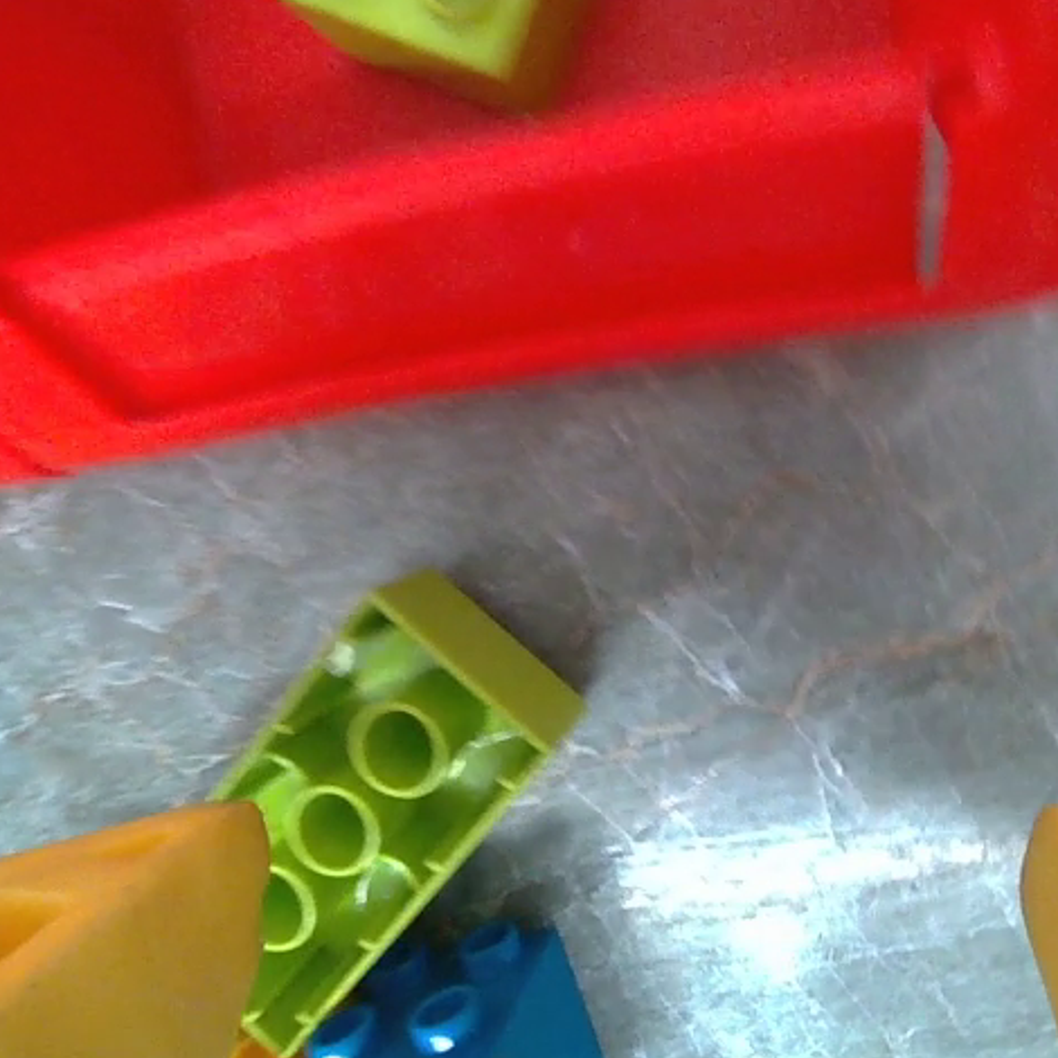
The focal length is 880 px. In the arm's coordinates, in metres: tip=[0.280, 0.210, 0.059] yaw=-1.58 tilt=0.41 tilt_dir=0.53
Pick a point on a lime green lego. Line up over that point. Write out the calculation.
Lime green lego: pixel (424, 716)
Spot straight below the gripper: (704, 729)
Error right in the image ≈ -0.033 m
Error up in the image ≈ 0.007 m
Image right, in the arm's axes = (cos(yaw), sin(yaw)) = (cos(-1.58), sin(-1.58)) = (-0.009, -1.000)
Image up, in the arm's axes = (-sin(yaw), cos(yaw)) = (1.000, -0.009)
Move = error right * image right + error up * image up = -0.033 * (-0.009, -1.000) + 0.007 * (1.000, -0.009) = (0.007, 0.033) m
New position = tip + move = (0.280, 0.210) + (0.007, 0.033) = (0.287, 0.243) m
Length of the move = sqrt(0.007^2 + 0.033^2) = 0.034 m
Lined up to begin with (within 0.02 m)? 0.034 >= 0.02, so no
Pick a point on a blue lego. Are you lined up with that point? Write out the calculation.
Blue lego: pixel (494, 998)
Spot straight below the gripper: (704, 729)
Error right in the image ≈ -0.027 m
Error up in the image ≈ -0.036 m
Image right, in the arm's axes = (cos(yaw), sin(yaw)) = (cos(-1.58), sin(-1.58)) = (-0.009, -1.000)
Image up, in the arm's axes = (-sin(yaw), cos(yaw)) = (1.000, -0.009)
Move = error right * image right + error up * image up = -0.027 * (-0.009, -1.000) + (-0.036) * (1.000, -0.009) = (-0.036, 0.027) m
New position = tip + move = (0.280, 0.210) + (-0.036, 0.027) = (0.244, 0.237) m
Length of the move = sqrt((-0.036)^2 + 0.027^2) = 0.045 m
Lined up (within 0.02 m)? 0.045 >= 0.02, so no
